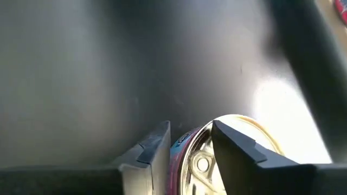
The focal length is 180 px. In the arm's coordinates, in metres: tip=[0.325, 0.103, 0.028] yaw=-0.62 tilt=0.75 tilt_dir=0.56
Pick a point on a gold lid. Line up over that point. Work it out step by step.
Gold lid: pixel (200, 161)
Where the gripper would land: (193, 127)
Gap right in the picture ≈ 0.003 m
Gap up in the picture ≈ -0.020 m
Picture right, in the arm's axes = (cos(yaw), sin(yaw)) = (cos(-0.62), sin(-0.62)) = (0.814, -0.581)
Picture up, in the arm's axes = (-sin(yaw), cos(yaw)) = (0.581, 0.814)
Move = gap right × picture right + gap up × picture up = 0.003 × (0.814, -0.581) + (-0.020) × (0.581, 0.814) = (-0.009, -0.018) m
Goal = tip + move = (0.325, 0.103) + (-0.009, -0.018) = (0.316, 0.085) m
Distance to move = √((-0.009)² + (-0.018)²) = 0.02012 m
Lined up already (within 0.02 m)? 0.02012 ≥ 0.02, so no
